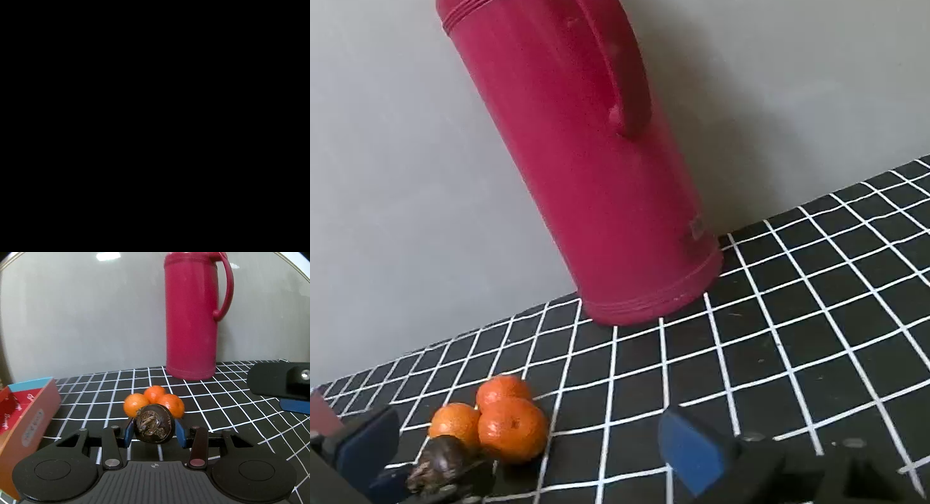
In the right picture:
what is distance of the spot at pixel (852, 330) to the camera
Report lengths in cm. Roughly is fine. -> 26
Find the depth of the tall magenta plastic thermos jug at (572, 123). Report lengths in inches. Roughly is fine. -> 13
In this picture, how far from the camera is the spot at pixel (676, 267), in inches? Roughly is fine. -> 14
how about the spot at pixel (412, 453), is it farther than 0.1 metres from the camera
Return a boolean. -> true
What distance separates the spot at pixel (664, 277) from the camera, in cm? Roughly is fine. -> 36
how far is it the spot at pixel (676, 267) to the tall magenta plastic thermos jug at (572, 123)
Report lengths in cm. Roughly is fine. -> 13
